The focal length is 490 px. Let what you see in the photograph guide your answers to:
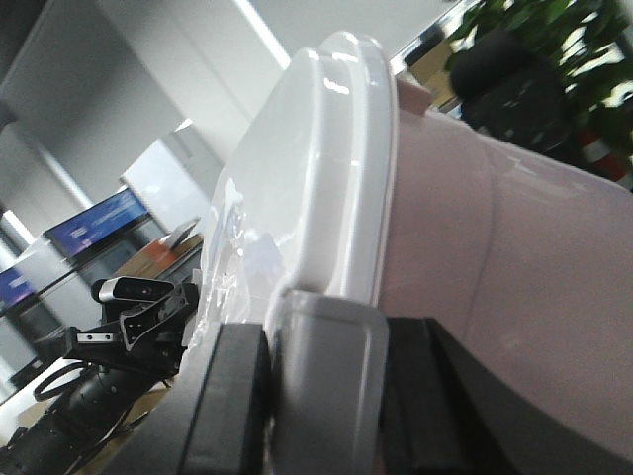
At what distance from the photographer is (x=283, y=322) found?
0.103 meters

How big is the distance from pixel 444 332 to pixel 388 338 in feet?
0.046

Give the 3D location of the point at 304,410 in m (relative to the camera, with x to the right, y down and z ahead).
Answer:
(-0.002, 0.036, 0.093)

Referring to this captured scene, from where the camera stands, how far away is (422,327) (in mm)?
102

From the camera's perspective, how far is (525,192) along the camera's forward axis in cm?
17.8

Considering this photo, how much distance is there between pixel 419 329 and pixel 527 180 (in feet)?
0.353

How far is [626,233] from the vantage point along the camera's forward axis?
7.55 inches

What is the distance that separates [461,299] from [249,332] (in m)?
0.080

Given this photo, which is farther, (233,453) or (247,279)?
(247,279)

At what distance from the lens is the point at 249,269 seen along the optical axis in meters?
0.163

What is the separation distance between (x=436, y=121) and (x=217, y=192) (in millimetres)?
117

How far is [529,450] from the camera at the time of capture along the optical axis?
0.067 metres

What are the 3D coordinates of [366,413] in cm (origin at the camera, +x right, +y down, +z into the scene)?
(1.0, 3.6, 9.1)

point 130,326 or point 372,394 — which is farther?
point 130,326

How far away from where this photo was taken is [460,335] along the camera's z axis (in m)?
0.154

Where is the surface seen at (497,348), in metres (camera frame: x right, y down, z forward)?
(0.059, 0.042, 0.160)

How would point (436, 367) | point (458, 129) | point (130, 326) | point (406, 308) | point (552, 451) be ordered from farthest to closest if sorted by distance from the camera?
point (130, 326)
point (458, 129)
point (406, 308)
point (436, 367)
point (552, 451)

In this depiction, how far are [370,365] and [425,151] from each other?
3.17 inches

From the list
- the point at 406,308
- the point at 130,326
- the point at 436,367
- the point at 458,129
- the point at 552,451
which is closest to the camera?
the point at 552,451

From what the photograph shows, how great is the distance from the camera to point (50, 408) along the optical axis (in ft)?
1.464

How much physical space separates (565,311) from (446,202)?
61 mm

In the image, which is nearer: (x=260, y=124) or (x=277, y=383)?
(x=277, y=383)

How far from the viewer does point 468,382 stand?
8.5 cm
